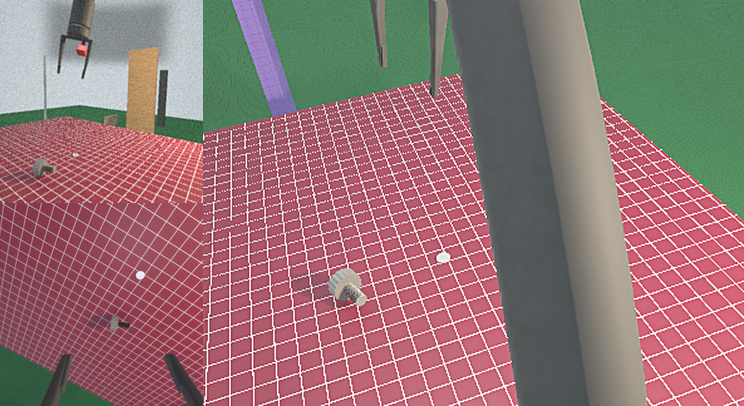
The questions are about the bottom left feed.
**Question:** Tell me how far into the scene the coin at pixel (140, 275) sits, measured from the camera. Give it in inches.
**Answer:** The coin at pixel (140, 275) appears at a camera distance of 13.1 in.

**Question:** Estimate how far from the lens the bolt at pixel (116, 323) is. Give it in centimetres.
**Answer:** From the lens, the bolt at pixel (116, 323) is about 36.4 cm away.

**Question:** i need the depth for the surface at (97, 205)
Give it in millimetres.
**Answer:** The z-distance from the camera to the surface at (97, 205) is 289 mm.

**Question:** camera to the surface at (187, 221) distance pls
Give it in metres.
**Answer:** The surface at (187, 221) appears at a camera distance of 0.273 m.

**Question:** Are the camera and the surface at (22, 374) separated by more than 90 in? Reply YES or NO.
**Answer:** NO.

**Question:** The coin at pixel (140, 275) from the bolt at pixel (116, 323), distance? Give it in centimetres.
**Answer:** As the crow flies, the coin at pixel (140, 275) to the bolt at pixel (116, 323) is 12.3 cm.

